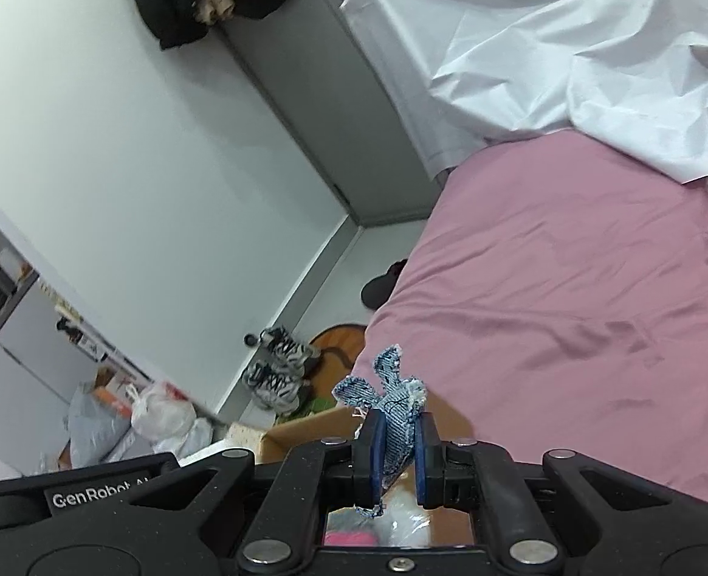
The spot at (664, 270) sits 0.333 m from the camera.
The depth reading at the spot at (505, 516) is 0.063 m.
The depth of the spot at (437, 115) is 0.790 m.
